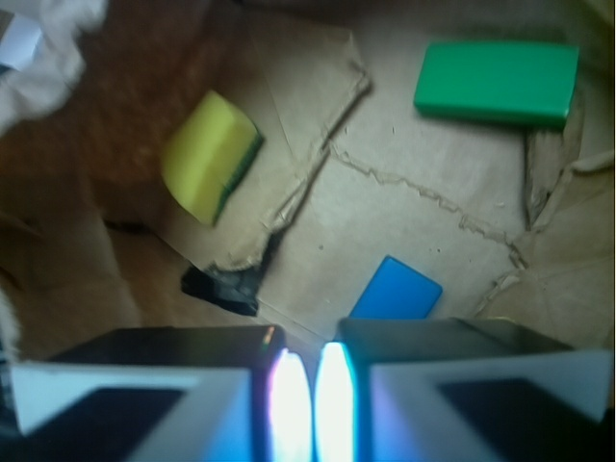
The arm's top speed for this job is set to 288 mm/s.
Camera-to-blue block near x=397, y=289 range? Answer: 0.147 metres.
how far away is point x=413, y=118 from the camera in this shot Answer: 0.156 metres.
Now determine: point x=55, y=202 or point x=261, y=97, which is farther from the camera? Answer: Point x=261, y=97.
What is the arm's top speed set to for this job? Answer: The arm's top speed is set to 288 mm/s.
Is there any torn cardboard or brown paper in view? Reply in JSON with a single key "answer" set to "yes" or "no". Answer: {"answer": "yes"}
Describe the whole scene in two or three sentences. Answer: A few colourful items lie on torn, crumpled brown cardboard or paper: a green block, a blue block and a yellow sponge-like piece with a dark side. A small black piece sits partly under a torn edge, and some crumpled white material is at the upper left. The two jaws of the gripper show along the bottom of the photo.
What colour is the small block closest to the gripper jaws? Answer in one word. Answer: Blue
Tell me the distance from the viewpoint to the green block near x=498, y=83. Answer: 0.122 metres.
